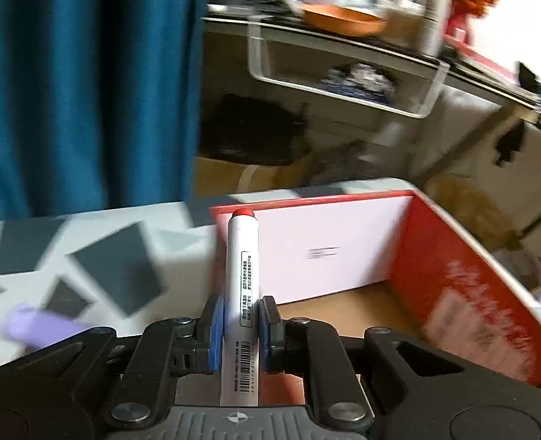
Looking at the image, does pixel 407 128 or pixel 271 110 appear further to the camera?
pixel 407 128

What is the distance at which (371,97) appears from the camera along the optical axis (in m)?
0.649

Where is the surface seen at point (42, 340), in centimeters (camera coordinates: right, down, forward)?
(-19.7, 10.7, 26.7)

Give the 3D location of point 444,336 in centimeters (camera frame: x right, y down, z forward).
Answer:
(18.0, 11.9, 33.7)

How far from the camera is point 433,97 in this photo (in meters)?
0.575

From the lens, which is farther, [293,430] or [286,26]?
[286,26]

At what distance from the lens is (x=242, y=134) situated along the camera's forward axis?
3.163 ft

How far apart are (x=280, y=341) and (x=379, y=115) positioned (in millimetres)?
1217

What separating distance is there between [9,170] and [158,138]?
0.220 m

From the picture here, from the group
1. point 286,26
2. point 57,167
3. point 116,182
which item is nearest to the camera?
point 57,167

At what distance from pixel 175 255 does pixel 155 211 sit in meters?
0.096

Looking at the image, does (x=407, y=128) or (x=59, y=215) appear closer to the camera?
(x=59, y=215)

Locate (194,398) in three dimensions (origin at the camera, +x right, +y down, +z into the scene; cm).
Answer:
(-6.2, 15.2, 28.2)

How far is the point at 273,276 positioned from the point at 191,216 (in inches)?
7.58

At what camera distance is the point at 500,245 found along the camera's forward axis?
3.273 ft

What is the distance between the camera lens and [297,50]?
0.650 metres

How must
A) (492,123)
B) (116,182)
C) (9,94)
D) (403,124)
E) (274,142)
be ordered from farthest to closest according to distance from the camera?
(403,124) → (274,142) → (492,123) → (116,182) → (9,94)

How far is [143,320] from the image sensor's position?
0.340 meters

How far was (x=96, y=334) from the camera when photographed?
3.43 inches

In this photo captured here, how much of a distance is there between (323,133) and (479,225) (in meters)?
0.624

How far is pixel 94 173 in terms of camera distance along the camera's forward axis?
1.518ft

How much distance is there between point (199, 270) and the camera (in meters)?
0.414

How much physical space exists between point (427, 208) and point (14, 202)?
0.524 meters
